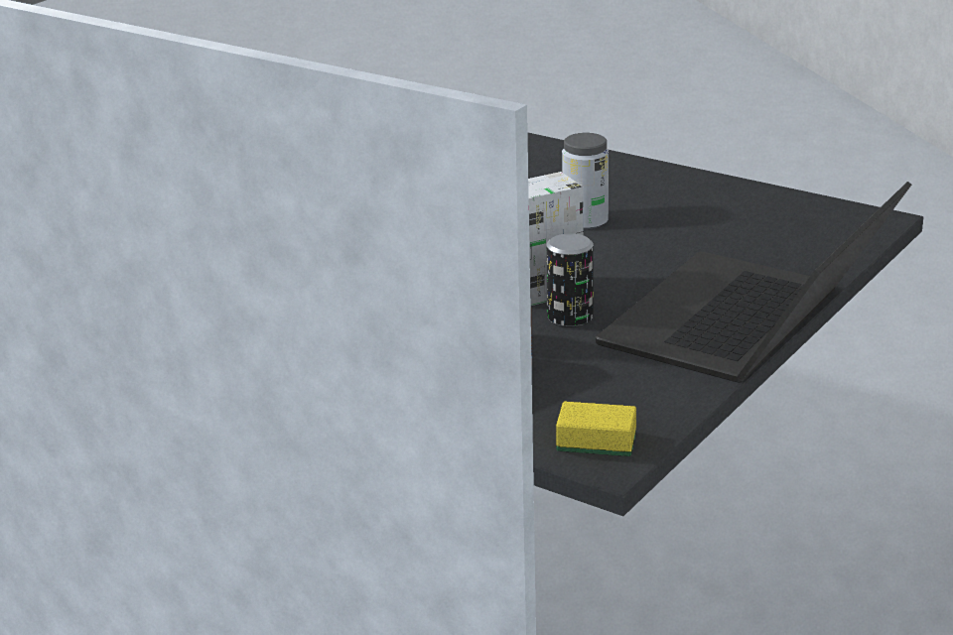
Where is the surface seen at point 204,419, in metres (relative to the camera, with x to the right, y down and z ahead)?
(-0.329, 0.123, 1.961)

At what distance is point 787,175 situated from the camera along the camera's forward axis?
5.210 meters

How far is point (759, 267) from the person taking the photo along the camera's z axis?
2.455 meters

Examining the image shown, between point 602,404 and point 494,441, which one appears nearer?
point 494,441

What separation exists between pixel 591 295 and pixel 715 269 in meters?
0.244

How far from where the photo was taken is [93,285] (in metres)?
1.982

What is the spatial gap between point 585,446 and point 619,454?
44 millimetres

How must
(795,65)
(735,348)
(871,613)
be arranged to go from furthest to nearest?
(795,65) → (871,613) → (735,348)

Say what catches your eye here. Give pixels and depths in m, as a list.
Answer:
- sponge [597, 429]: 2.002 m
- can [570, 280]: 2.285 m

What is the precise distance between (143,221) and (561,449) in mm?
584

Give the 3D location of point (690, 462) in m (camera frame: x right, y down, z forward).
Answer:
(0.489, 0.333, 3.701)

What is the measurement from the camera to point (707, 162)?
17.484ft

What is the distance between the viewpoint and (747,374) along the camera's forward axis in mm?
2168

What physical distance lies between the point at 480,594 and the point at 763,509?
183.8 centimetres

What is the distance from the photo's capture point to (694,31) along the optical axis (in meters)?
6.601

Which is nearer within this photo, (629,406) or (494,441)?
(494,441)

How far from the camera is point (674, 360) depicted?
2.209 m

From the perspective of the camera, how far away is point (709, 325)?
229.0cm
